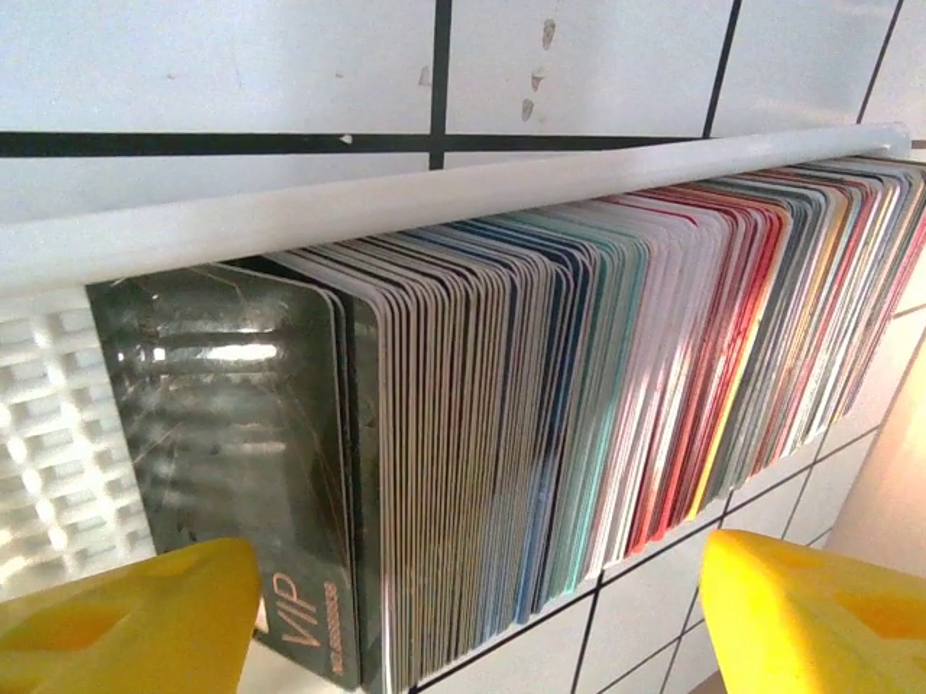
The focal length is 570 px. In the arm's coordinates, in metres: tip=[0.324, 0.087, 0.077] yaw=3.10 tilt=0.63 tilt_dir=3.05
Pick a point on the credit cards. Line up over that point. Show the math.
Credit cards: at (579, 376)
Going straight down, the gripper lands at: (450, 537)
Offset right in the image ≈ 0.028 m
Offset up in the image ≈ 0.023 m
Image right, in the arm's axes = (cos(yaw), sin(yaw)) = (cos(3.10), sin(3.10)) = (-0.999, 0.042)
Image up, in the arm's axes = (-sin(yaw), cos(yaw)) = (-0.042, -0.999)
Move = offset right × image right + offset up × image up = 0.028 × (-0.999, 0.042) + 0.023 × (-0.042, -0.999) = (-0.029, -0.022) m
Goal = tip + move = (0.324, 0.087) + (-0.029, -0.022) = (0.295, 0.065) m
Length of the move = √((-0.029)² + (-0.022)²) = 0.036 m
Lined up before the move (within 0.02 m)? 0.036 ≥ 0.02, so no
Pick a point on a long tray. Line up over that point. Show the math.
Long tray: at (436, 195)
Going straight down, the gripper lands at: (450, 537)
Offset right in the image ≈ 0.010 m, after correcting for the viewing angle (in raw pixels, the point is left of the landing spot)
Offset up in the image ≈ 0.054 m
Image right, in the arm's axes = (cos(yaw), sin(yaw)) = (cos(3.10), sin(3.10)) = (-0.999, 0.042)
Image up, in the arm's axes = (-sin(yaw), cos(yaw)) = (-0.042, -0.999)
Move = offset right × image right + offset up × image up = 0.010 × (-0.999, 0.042) + 0.054 × (-0.042, -0.999) = (-0.012, -0.054) m
Goal = tip + move = (0.324, 0.087) + (-0.012, -0.054) = (0.312, 0.033) m
Length of the move = √((-0.012)² + (-0.054)²) = 0.055 m
Lined up before the move (within 0.02 m)? 0.055 ≥ 0.02, so no
